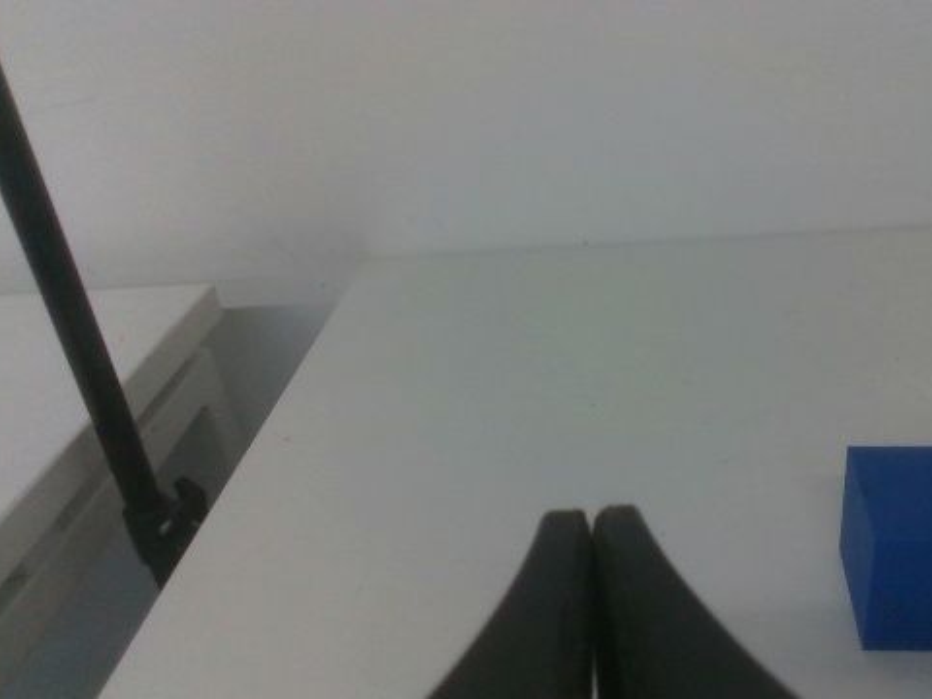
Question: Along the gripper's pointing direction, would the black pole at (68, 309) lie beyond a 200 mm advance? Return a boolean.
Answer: True

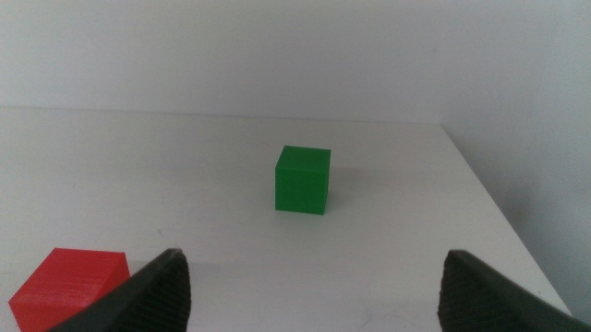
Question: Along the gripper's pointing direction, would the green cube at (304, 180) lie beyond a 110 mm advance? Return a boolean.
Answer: True

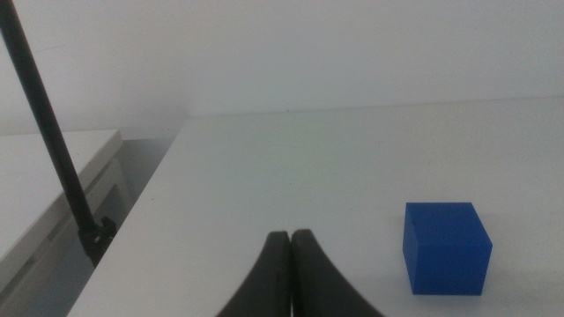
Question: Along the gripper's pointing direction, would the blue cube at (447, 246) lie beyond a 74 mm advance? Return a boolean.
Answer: True

